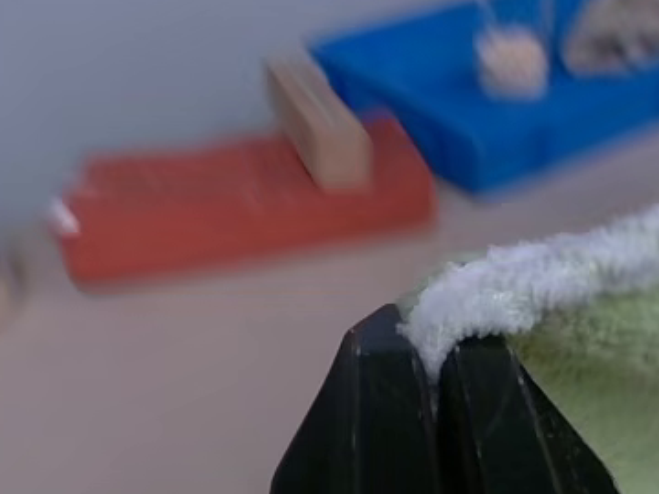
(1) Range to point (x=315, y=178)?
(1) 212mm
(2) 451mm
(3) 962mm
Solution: (2) 451mm
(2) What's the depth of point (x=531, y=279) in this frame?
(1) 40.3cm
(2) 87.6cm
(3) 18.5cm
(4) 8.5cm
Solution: (4) 8.5cm
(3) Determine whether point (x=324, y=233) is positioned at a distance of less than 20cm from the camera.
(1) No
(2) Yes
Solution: (1) No
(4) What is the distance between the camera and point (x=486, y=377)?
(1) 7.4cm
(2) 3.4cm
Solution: (1) 7.4cm
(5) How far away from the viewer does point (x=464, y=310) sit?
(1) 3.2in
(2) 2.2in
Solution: (1) 3.2in
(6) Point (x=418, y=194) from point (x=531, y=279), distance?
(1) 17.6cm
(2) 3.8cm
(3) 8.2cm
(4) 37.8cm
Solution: (4) 37.8cm
